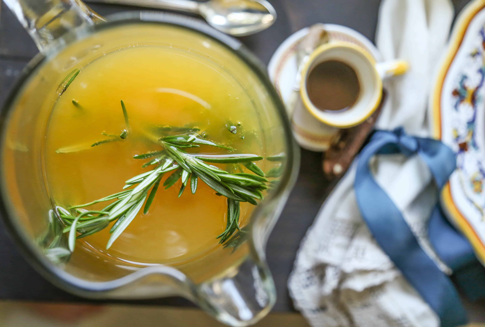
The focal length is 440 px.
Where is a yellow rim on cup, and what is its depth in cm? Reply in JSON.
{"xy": [326, 116], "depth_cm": 34.4}
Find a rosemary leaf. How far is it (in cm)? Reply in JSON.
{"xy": [228, 158], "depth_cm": 25.5}
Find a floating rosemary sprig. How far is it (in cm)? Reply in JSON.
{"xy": [179, 172], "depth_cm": 25.5}
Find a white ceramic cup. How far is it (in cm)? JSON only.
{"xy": [366, 103], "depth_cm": 34.6}
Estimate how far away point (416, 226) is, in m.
0.37
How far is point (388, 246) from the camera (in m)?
0.34
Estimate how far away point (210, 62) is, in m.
0.27
